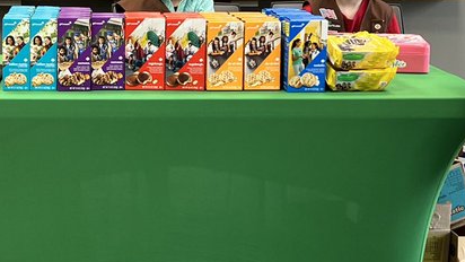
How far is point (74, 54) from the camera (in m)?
2.518
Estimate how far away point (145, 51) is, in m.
2.529
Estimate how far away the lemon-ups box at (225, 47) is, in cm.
253.9
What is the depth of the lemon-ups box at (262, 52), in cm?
254.5
